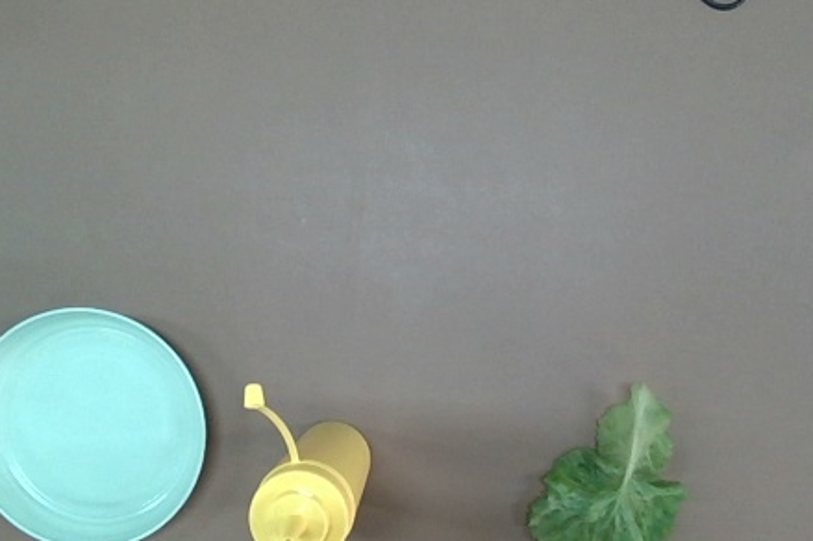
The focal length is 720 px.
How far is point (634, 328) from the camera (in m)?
0.58
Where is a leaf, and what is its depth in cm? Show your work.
Position in the image: (612, 497)
Endpoints: (558, 458), (677, 515)
Apparent span = sqrt((677 - 558)^2 + (515 - 458)^2) = 132 px
Real span ≈ 10.7 cm
Distance from the camera = focal length * real span / apparent span = 720 * 10.7 / 132 = 58.4 cm
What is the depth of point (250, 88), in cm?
57.3
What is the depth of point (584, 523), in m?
0.59
